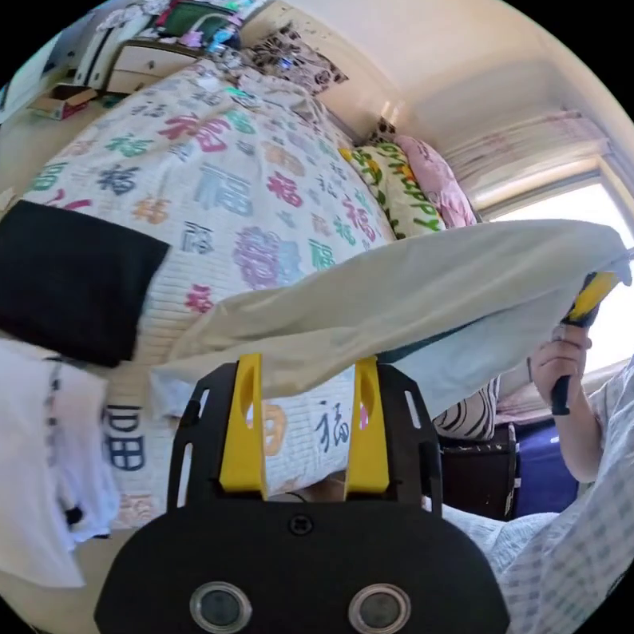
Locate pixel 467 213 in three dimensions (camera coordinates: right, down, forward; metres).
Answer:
(1.111, -0.803, 1.378)

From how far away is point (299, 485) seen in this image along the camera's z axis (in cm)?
37.6

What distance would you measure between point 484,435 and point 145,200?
4.974ft

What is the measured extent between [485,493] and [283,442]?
969mm

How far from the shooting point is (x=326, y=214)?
789mm

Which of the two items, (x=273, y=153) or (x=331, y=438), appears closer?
(x=331, y=438)

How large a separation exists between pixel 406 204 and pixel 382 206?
0.16m

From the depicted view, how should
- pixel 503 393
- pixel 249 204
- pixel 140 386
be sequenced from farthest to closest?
pixel 503 393 > pixel 249 204 > pixel 140 386

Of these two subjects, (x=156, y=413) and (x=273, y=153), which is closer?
(x=156, y=413)

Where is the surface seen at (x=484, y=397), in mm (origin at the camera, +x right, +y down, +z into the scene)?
(861, 376, 909)

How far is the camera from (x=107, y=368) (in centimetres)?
22.2

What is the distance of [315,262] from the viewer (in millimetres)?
644

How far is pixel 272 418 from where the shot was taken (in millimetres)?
396

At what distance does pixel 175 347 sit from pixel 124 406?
0.12m

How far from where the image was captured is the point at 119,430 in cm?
20.2

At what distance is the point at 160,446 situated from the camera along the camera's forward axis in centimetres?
23.4

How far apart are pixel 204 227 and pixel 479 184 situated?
225.3cm

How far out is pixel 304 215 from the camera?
69.0cm

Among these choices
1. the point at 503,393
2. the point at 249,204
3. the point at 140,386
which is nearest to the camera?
the point at 140,386

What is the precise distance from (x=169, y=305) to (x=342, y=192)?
948 millimetres

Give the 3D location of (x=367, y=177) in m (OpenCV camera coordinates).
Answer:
(0.336, -0.931, 1.332)

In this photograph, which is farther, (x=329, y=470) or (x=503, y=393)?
(x=503, y=393)

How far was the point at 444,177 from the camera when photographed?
129.3cm
